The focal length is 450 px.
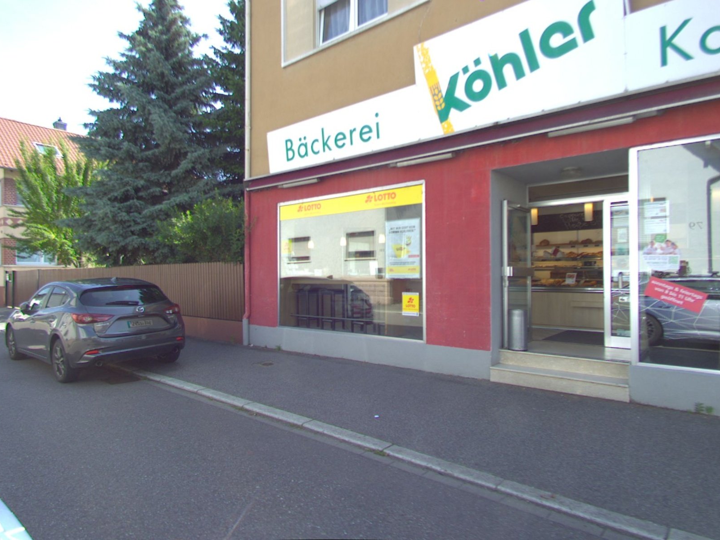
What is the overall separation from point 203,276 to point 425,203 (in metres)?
5.64

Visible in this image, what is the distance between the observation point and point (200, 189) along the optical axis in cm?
1140

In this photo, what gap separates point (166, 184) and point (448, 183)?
935 cm

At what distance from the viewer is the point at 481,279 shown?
5935 millimetres

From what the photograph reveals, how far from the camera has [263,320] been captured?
8609 millimetres

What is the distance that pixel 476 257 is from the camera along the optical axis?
5.98 metres

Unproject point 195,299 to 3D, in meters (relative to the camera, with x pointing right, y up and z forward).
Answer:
(-3.73, -0.65, 9.99)

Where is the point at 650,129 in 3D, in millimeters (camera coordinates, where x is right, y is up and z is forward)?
(2998, 1416, 4829)

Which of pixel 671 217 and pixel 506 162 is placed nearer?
pixel 671 217

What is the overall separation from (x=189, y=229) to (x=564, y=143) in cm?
675

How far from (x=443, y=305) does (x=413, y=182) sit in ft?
5.85

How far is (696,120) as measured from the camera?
4.60m

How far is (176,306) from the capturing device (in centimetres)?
692

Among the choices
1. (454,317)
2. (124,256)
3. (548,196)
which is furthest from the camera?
(124,256)

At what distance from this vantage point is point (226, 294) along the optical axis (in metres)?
9.26

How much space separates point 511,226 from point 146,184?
9.42m

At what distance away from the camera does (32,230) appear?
1778 cm

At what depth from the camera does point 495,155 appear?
5828 millimetres

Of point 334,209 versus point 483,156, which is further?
point 334,209

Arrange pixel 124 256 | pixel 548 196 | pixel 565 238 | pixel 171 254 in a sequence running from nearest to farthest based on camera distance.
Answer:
pixel 548 196 → pixel 565 238 → pixel 171 254 → pixel 124 256

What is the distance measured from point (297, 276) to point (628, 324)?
559 cm

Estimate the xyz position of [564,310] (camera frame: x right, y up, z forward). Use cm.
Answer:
(359, -69, 813)

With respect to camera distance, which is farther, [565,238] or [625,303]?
[565,238]
